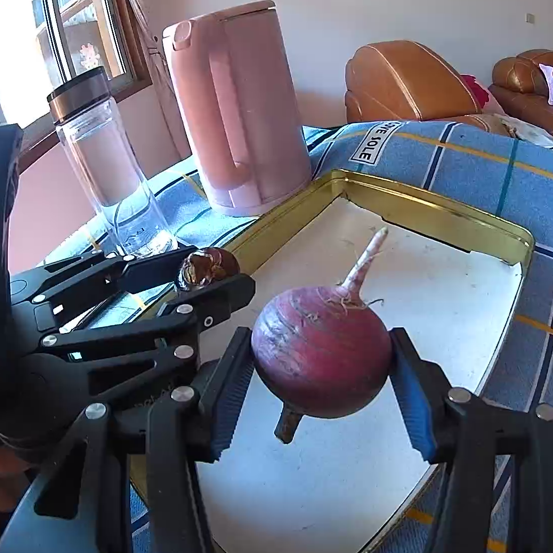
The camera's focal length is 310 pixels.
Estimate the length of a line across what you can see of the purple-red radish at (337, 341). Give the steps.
True span ~ 4.5 cm
Edge pixels: (302, 287), (374, 398)
Span in pixels = sqrt((374 - 302)**2 + (398 - 287)**2) = 132 px
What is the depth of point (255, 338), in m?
0.10
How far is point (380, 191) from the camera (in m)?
0.28
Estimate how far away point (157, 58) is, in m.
1.61
